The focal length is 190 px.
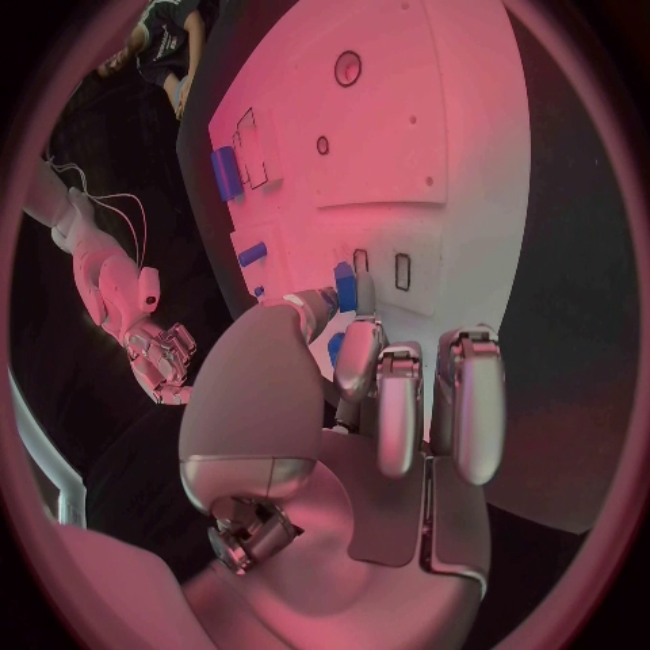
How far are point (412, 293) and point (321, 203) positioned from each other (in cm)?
9.8

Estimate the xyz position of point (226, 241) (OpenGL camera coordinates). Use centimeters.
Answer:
(-21.6, 14.4, -34.8)

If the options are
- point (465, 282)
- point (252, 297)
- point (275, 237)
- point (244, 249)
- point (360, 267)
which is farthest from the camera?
point (252, 297)

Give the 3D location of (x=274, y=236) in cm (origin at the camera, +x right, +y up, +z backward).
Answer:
(-6.6, 8.8, -21.4)

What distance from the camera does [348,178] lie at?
123 mm

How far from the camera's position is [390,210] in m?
0.121

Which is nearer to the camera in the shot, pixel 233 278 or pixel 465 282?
pixel 465 282

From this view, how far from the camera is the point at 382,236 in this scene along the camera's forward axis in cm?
12.9

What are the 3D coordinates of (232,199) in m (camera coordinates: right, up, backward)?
(-0.158, 0.168, -0.258)

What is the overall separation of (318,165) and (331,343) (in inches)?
6.28

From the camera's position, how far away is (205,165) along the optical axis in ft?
0.892

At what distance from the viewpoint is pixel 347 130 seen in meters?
0.105

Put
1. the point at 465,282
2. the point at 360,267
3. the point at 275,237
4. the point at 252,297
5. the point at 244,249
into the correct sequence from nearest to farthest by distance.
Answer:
the point at 465,282 < the point at 360,267 < the point at 275,237 < the point at 244,249 < the point at 252,297

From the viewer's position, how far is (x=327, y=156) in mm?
125

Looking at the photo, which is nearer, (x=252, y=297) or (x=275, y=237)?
(x=275, y=237)

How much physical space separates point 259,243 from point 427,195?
0.702 ft

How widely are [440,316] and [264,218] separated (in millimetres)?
225

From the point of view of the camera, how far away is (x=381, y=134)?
93mm

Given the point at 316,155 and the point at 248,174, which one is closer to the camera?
the point at 316,155

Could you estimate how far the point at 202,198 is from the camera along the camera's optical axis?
0.346 meters

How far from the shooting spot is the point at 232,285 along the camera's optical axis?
443mm

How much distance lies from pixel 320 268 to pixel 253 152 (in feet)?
0.423
